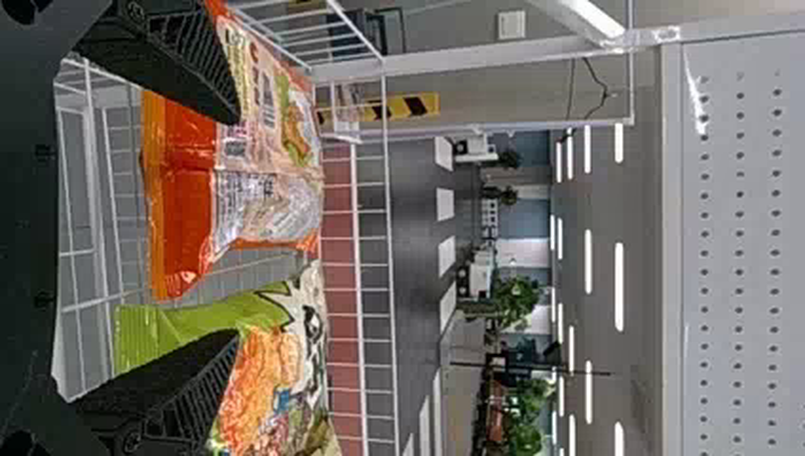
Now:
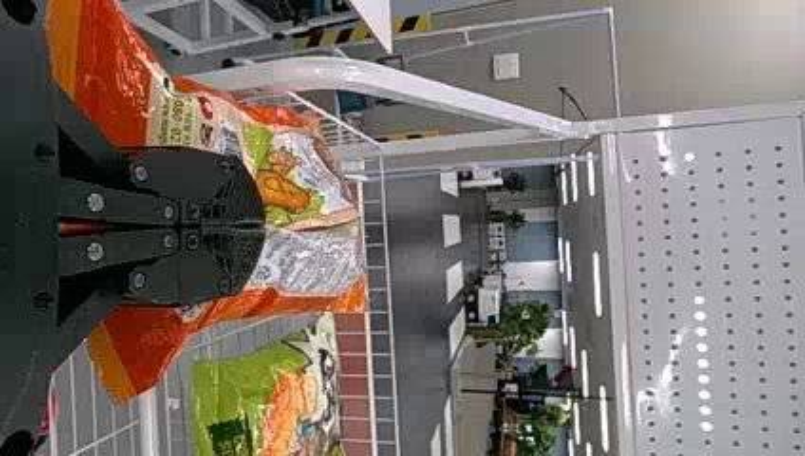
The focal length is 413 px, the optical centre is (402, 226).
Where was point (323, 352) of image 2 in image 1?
[309, 309]
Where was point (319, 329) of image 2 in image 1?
[304, 282]
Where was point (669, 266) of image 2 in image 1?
[738, 211]
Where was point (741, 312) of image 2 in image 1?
out of view
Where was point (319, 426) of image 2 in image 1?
[303, 398]
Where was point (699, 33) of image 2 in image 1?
out of view
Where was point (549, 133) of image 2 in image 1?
[598, 40]
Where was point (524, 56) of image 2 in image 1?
[531, 15]
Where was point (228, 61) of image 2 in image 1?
hidden
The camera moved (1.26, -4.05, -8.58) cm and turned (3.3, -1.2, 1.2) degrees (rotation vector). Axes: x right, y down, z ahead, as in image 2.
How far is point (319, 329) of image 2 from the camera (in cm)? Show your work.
In image 1: (304, 282)
Lens distortion: small
Without the rotation = (304, 282) rotated by (-3.3, 1.2, -1.2) degrees = (314, 308)
Parallax in y = 308 - 329 = -21 px
Pixels from centre = 308 - 226 = 82 px
Depth = (focal length * move down - pixels from centre * move ahead) / parallax = (413 * (-4.05) - 82 * (-8.58)) / (-21) = (-1672.65 - (-703.56)) / (-21) = -969.09 / (-21) = 46.1 cm
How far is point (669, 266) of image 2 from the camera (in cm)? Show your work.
In image 1: (738, 211)
Lens distortion: small
Without the rotation = (738, 211) rotated by (-3.3, 1.2, -1.2) degrees = (752, 227)
Parallax in x = 752 - 669 = 83 px
Pixels from centre = 752 - 402 = 350 px
Depth = (focal length * move right - pixels from centre * move ahead) / parallax = (413 * 1.26 - 350 * (-8.58)) / 83 = (520.38 - (-3003)) / 83 = 3523.38 / 83 = 42.5 cm
